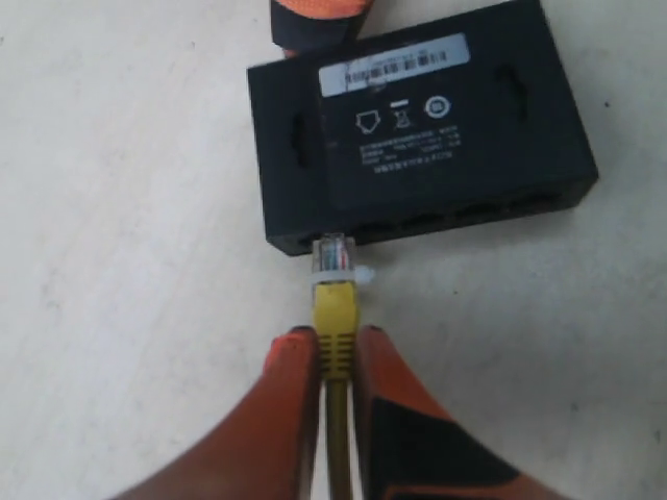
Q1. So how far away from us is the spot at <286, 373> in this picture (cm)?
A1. Roughly 9.2cm.

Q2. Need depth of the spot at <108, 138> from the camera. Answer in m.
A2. About 0.181m from the camera.

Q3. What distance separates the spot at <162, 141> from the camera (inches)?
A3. 6.9in or so.

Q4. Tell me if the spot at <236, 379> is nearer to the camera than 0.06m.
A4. No

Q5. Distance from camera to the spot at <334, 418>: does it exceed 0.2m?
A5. No

